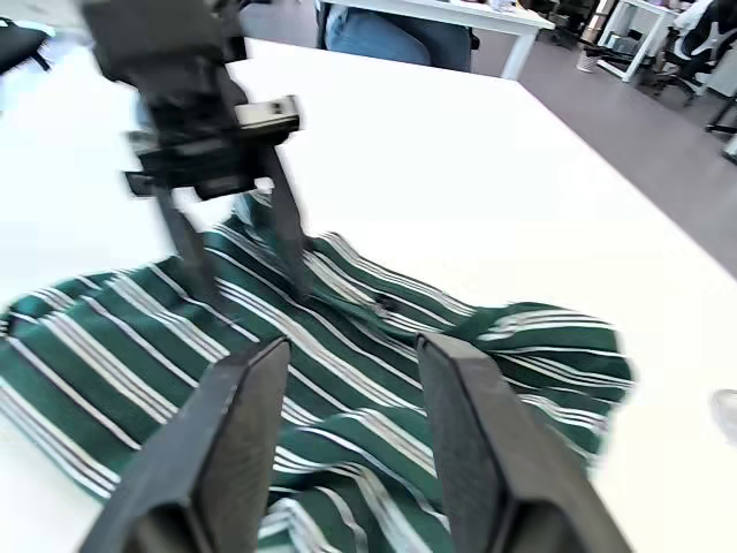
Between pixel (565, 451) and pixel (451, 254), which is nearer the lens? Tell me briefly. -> pixel (565, 451)
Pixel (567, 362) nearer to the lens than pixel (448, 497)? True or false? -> False.
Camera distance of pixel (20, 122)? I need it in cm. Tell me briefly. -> I'd say 35.0 cm.
